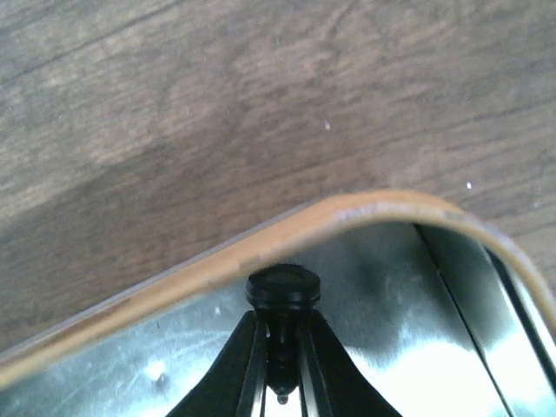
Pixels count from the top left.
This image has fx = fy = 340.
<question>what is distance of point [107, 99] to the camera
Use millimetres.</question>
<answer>109 millimetres.</answer>
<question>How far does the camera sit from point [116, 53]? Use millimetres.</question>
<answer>108 millimetres.</answer>
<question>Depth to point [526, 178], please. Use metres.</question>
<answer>0.094 metres.</answer>
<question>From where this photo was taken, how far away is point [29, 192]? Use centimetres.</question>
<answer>11.4 centimetres.</answer>
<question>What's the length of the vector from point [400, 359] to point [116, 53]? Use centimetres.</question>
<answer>12.9 centimetres.</answer>
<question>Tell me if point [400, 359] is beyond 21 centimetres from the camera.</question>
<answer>No.</answer>
